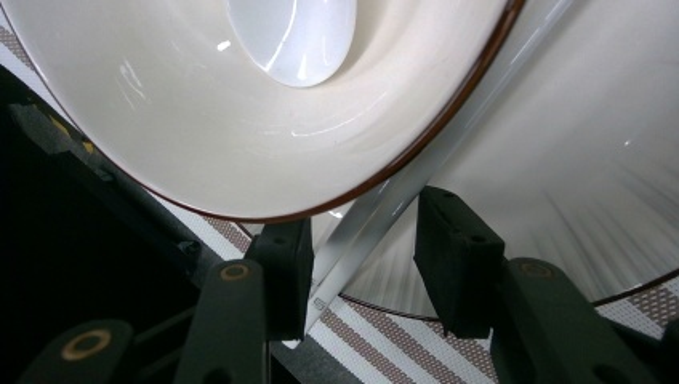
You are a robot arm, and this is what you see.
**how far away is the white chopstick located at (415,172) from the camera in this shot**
11 cm

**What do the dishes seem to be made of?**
They seem to be made of glazed ceramic.

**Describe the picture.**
A black two-fingered gripper is poised around white chopsticks lying between two brown-rimmed white dishes, one holding a white spoon, on a striped mat.

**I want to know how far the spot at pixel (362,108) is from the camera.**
10 cm

